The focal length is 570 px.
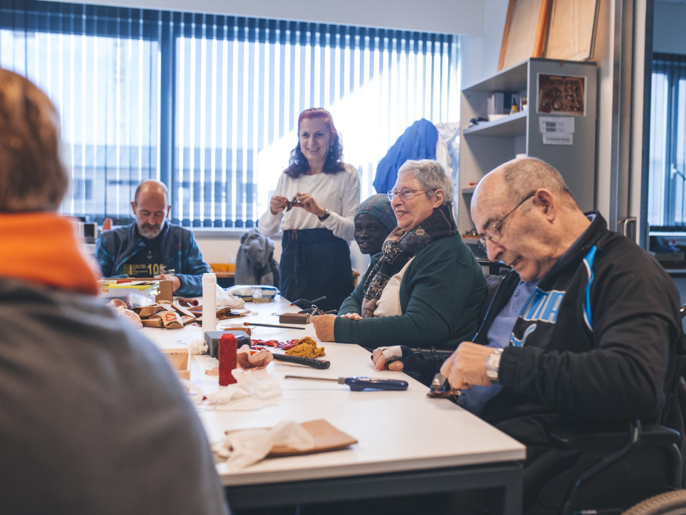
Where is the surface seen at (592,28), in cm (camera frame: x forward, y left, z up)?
(339, -149, 137)

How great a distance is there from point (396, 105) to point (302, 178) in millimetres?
2820

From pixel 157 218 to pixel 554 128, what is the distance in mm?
2402

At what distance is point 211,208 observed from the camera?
18.1 feet

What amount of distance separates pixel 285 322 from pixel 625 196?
2.23m

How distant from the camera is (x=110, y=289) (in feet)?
8.11

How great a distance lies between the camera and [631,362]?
3.60ft

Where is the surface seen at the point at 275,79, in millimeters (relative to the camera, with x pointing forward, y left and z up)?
(5590, 666, 1747)

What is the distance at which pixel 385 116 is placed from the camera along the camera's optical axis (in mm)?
5812

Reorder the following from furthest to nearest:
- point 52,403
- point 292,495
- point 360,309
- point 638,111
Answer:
point 638,111
point 360,309
point 292,495
point 52,403

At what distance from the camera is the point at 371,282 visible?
2.30m

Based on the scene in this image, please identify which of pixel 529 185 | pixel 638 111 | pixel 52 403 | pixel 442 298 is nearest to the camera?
pixel 52 403

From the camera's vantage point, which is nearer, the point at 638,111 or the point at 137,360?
the point at 137,360

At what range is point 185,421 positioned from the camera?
0.65m

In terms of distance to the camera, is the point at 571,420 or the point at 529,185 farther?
the point at 529,185

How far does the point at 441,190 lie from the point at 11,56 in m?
4.69

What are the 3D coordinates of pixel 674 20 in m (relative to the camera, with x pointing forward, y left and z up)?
(5.57, -3.26, 2.34)

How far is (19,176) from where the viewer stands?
578mm

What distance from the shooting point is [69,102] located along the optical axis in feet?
17.1

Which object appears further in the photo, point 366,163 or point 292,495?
point 366,163

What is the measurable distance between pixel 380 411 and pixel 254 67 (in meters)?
4.96

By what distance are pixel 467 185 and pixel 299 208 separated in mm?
1632

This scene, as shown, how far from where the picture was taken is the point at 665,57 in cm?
565
